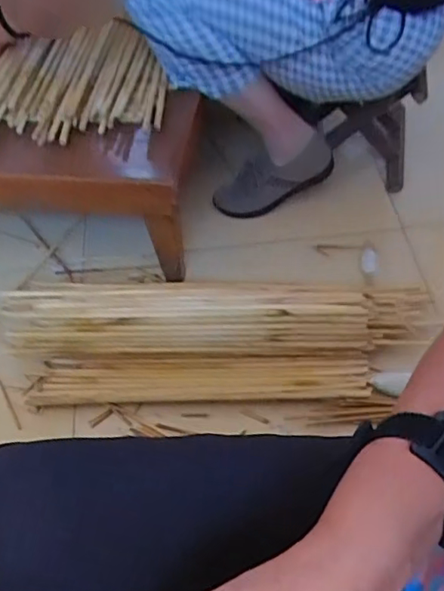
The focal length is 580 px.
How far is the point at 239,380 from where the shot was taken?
89.7 cm

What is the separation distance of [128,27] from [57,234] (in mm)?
433

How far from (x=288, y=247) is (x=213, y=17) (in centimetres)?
40.8

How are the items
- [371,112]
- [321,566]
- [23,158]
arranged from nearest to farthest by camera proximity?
[321,566] < [23,158] < [371,112]

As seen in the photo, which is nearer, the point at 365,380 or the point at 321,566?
the point at 321,566

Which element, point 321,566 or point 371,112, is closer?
point 321,566

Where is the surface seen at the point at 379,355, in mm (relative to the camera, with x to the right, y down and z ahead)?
(246, 95, 902)

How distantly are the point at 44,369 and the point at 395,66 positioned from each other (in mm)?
779

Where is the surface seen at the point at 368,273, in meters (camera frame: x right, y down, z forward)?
(0.268, -0.039, 1.071)

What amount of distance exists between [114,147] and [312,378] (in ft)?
1.59

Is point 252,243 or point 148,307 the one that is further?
point 252,243

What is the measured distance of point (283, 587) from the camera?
0.796 feet

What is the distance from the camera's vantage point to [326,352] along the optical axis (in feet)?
2.95

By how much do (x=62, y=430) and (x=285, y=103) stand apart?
27.23 inches

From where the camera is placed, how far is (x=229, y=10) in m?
0.95

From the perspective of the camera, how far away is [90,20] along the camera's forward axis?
920mm

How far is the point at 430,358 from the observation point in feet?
1.16

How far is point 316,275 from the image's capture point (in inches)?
43.18

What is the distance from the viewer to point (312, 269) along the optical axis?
1.10m

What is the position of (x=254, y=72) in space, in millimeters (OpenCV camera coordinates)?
(55, -373, 997)

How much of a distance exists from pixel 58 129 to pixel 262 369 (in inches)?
19.01

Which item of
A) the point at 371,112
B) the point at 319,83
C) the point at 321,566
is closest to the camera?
the point at 321,566

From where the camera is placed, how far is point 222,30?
0.96 metres
